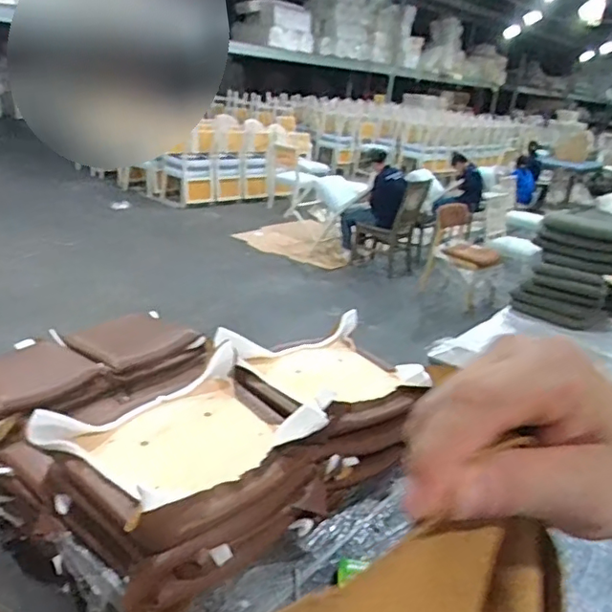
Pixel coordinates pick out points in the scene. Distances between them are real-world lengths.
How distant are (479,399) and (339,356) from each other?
5.031 ft

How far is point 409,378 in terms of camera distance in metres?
1.61

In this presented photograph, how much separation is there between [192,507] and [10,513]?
4.140 ft

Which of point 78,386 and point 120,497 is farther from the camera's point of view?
point 78,386

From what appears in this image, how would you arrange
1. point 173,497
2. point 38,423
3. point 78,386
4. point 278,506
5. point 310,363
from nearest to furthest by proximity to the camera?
point 173,497 < point 38,423 < point 278,506 < point 310,363 < point 78,386

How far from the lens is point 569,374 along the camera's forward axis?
223 mm

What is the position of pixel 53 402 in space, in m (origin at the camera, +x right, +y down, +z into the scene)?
(-0.931, 0.354, 2.127)

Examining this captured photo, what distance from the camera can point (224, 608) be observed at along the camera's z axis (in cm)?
115.6

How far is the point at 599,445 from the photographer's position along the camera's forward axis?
223 mm

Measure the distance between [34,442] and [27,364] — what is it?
1429 mm

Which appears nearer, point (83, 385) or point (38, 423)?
point (38, 423)

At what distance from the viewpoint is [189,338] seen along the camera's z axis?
8.454ft

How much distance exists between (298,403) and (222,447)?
246mm

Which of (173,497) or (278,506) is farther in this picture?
(278,506)

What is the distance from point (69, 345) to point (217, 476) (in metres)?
1.59

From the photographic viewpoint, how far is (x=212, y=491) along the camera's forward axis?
1134 mm

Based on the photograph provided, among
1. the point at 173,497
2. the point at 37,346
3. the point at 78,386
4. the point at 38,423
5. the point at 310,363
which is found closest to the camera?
the point at 173,497

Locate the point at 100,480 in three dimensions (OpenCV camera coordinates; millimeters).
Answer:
(-417, 355, 1175)

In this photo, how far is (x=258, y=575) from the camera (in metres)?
1.21

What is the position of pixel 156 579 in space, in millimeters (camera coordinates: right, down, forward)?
(-287, 525, 1106)

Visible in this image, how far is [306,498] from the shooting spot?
4.423ft

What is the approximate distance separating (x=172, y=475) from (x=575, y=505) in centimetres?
110.6

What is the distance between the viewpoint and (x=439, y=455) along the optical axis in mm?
205
